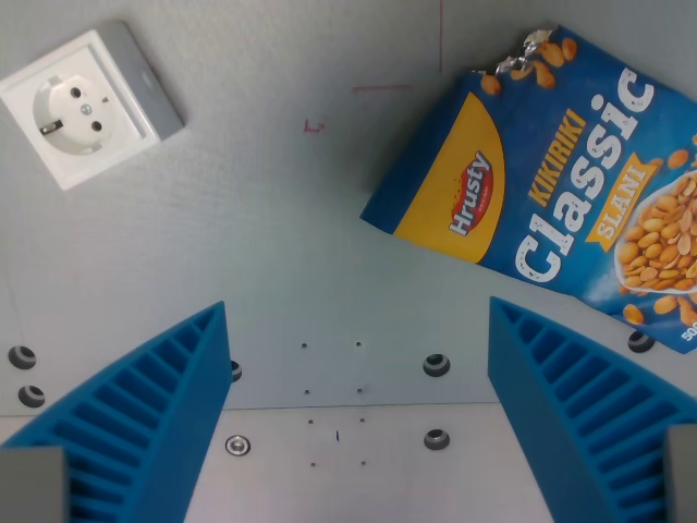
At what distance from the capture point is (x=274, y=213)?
19.89 inches

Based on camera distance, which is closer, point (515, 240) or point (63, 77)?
point (63, 77)

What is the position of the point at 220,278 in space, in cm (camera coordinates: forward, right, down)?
(53.0, -10.6, 0.7)

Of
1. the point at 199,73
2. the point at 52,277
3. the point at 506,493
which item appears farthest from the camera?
the point at 506,493

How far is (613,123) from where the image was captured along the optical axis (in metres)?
0.43

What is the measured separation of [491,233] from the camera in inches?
18.45

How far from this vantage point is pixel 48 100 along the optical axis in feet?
1.35

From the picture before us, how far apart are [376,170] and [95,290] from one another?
24.6cm

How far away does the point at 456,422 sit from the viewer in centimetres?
59.7

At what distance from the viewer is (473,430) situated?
60.2 cm

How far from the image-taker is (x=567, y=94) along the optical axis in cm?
41.5

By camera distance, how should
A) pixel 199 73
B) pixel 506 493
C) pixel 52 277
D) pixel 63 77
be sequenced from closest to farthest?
1. pixel 63 77
2. pixel 199 73
3. pixel 52 277
4. pixel 506 493

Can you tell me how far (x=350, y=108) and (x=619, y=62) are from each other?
177mm

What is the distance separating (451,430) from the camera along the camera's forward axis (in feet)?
1.97

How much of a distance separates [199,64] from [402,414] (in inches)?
13.35

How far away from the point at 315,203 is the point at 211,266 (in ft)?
0.33

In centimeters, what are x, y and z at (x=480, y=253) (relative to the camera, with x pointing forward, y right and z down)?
(47.8, 9.3, -1.2)

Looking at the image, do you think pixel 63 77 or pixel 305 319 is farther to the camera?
pixel 305 319

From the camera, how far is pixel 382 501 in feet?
2.10

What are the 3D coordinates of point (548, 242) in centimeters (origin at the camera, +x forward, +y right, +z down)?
(47.0, 14.0, -1.9)

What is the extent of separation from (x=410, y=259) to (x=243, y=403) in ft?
0.66

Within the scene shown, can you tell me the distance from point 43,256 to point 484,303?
35.3 centimetres
